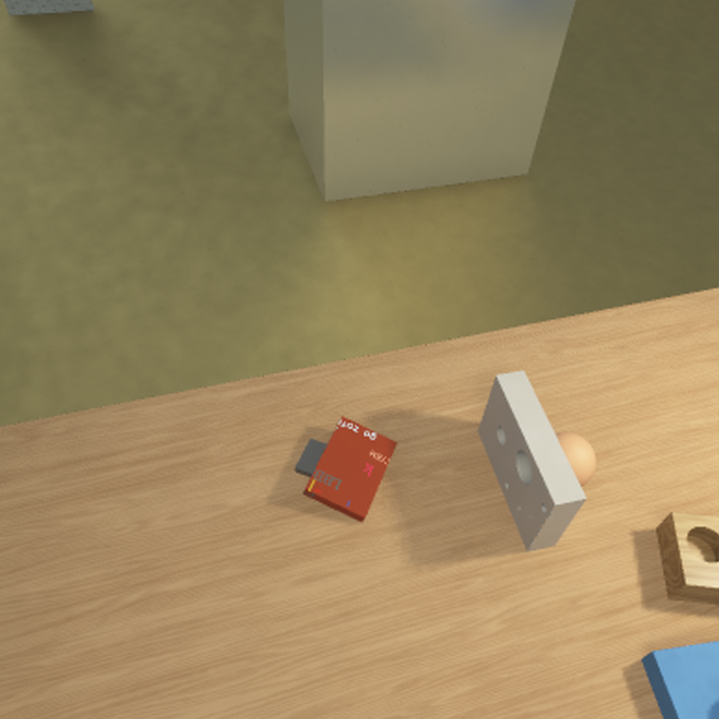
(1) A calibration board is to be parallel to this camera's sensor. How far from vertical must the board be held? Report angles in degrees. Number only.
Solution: 49
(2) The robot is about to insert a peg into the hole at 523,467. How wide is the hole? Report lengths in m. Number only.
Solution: 0.037
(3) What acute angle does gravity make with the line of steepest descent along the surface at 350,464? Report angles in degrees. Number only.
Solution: 77
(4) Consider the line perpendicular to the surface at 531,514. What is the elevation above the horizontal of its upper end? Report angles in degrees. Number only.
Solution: 0
